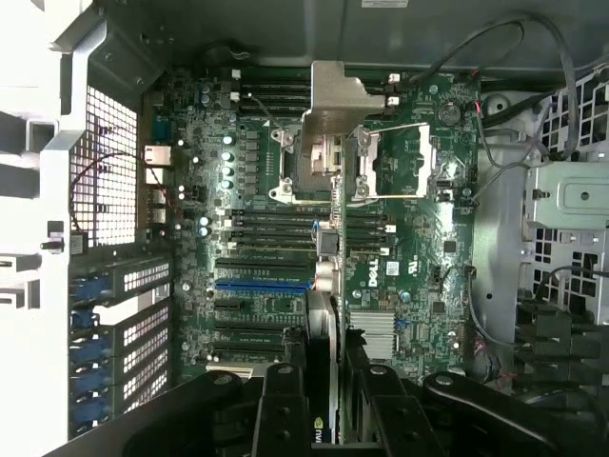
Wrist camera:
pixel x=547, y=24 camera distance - 0.252 metres
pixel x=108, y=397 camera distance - 0.259 metres
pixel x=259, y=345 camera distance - 0.362 metres
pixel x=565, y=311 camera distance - 0.290 metres
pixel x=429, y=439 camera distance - 0.073 metres
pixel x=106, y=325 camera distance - 0.260 metres
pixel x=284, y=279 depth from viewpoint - 0.360 metres
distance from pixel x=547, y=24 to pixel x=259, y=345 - 0.344 metres
